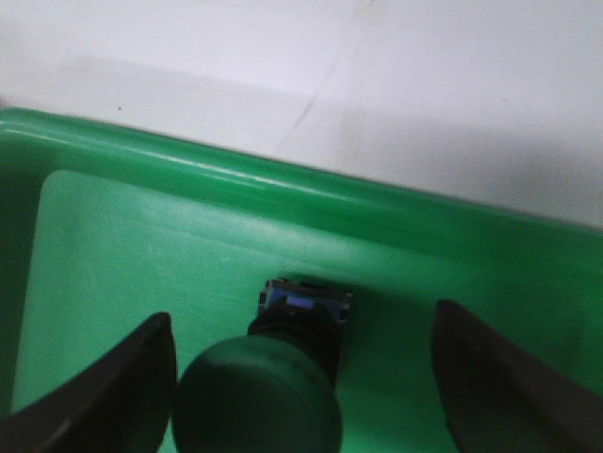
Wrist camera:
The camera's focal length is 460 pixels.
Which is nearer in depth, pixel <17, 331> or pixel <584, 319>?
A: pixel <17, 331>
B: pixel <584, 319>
B: pixel <584, 319>
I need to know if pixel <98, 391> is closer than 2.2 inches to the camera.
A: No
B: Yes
A: No
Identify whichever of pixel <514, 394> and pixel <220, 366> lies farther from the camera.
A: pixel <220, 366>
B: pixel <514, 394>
A: pixel <220, 366>
